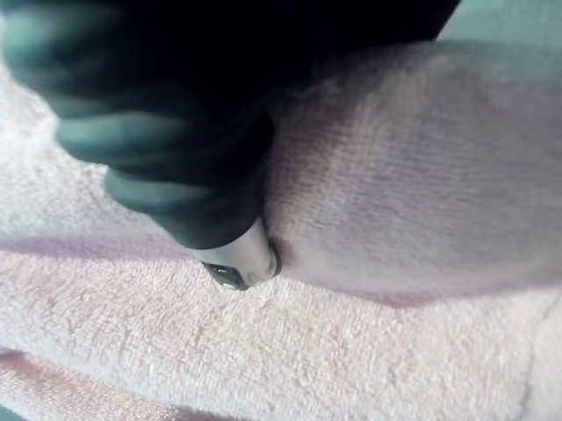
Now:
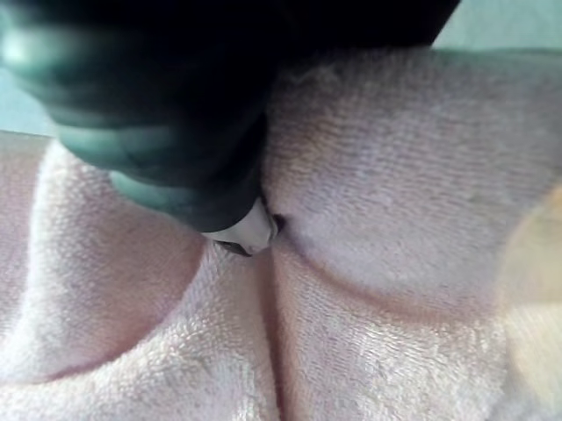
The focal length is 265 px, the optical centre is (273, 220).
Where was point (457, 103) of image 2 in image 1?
moved
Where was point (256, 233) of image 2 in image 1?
moved
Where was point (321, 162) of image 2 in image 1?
moved
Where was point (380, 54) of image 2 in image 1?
on the gripper
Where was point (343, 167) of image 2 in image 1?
moved
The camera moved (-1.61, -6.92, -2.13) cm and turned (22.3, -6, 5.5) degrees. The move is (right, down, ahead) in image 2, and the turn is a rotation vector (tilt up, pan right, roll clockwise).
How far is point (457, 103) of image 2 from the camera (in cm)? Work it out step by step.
Same point in image 1: it moved, so can't triangulate
Estimated depth ≈ 7.2 cm
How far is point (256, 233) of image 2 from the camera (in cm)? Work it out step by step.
Same point in image 1: it moved, so can't triangulate
Estimated depth ≈ 8.9 cm
